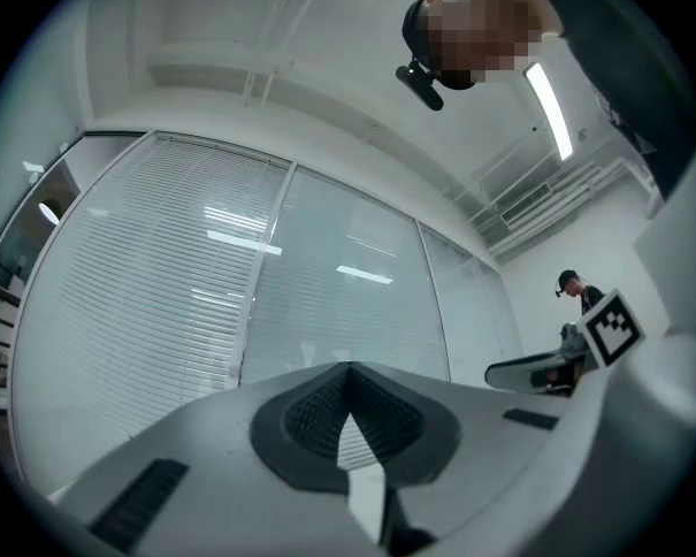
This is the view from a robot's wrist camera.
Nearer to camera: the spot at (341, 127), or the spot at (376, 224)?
The spot at (376, 224).
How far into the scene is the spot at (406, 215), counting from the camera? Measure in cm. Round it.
~142cm.
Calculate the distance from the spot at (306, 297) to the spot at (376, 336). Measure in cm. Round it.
~36cm.
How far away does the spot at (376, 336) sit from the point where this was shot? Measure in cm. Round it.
~77cm.
